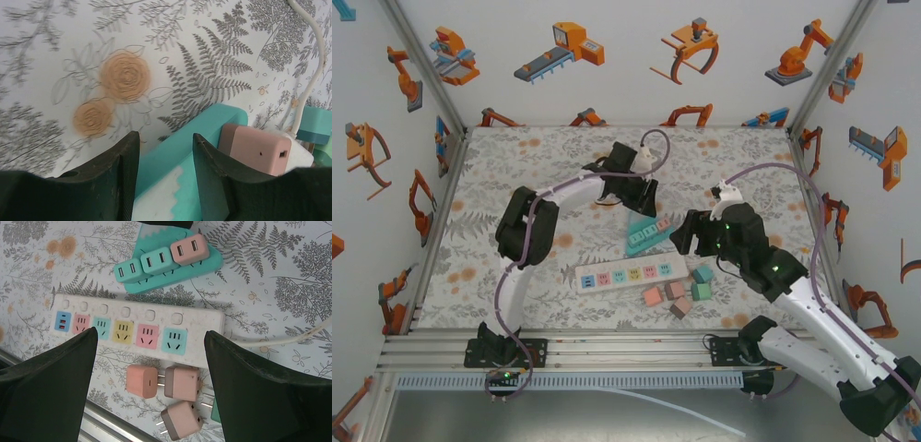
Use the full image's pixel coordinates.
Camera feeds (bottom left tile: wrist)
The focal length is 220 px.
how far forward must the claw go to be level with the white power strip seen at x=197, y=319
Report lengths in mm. 97 millimeters
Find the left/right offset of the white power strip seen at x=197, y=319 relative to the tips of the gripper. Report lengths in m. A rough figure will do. right: 0.06 meters
